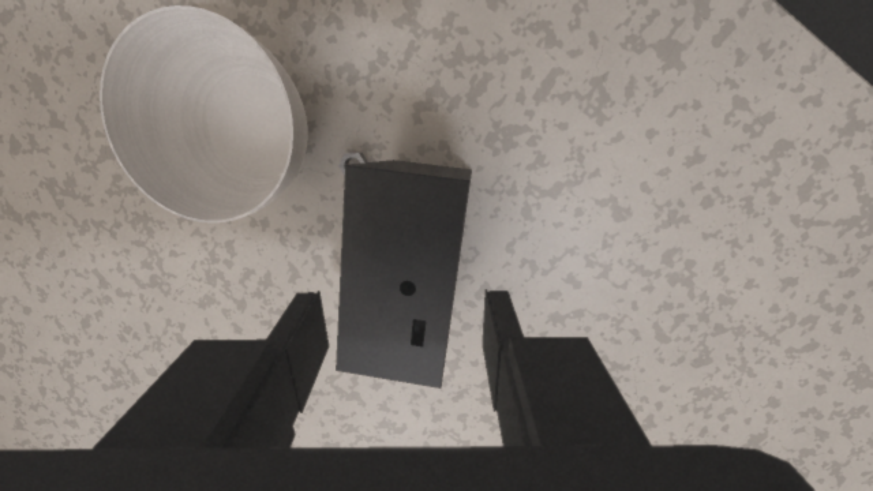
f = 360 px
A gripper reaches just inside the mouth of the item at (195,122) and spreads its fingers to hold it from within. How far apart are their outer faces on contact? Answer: ~0.08 meters
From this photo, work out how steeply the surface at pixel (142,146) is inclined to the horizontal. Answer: ~77 degrees
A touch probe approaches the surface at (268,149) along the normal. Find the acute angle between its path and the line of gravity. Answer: ~0 degrees
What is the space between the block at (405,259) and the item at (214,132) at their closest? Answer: ~0.03 meters
